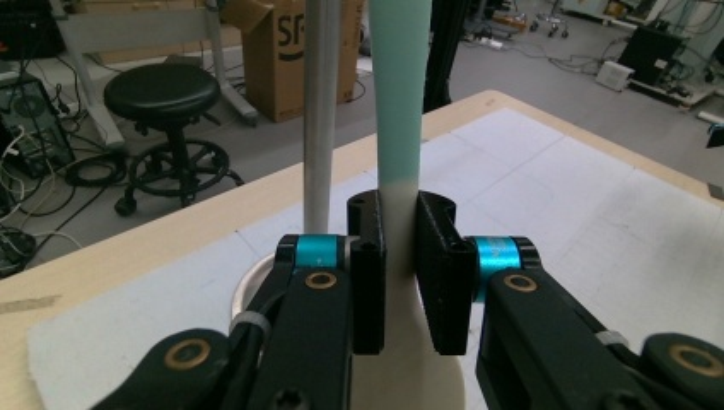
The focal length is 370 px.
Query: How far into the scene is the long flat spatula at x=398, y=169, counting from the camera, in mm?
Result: 89 mm
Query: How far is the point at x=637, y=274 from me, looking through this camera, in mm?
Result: 438 mm
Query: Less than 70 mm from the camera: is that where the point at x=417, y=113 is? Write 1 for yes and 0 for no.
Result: 0
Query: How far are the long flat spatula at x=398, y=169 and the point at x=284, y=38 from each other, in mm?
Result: 1736 mm
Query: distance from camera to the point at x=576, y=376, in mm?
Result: 49 mm
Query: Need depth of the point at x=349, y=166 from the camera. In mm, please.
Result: 537 mm
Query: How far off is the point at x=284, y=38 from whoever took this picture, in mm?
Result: 1626 mm
